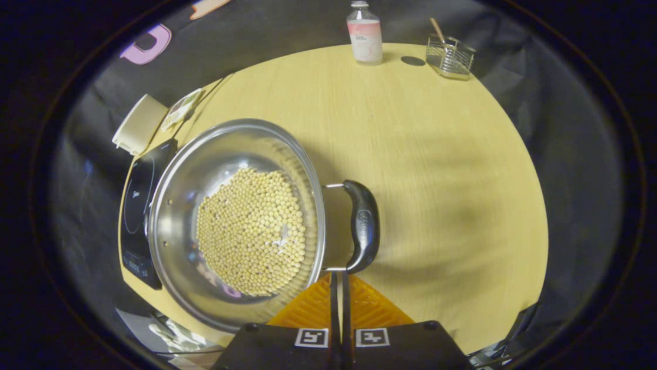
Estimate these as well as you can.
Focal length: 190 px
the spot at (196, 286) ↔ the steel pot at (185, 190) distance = 16.8 cm.
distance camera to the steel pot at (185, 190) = 23.5 cm.
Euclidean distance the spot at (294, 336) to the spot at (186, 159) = 27.6 cm.
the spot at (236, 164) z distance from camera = 25.2 cm.
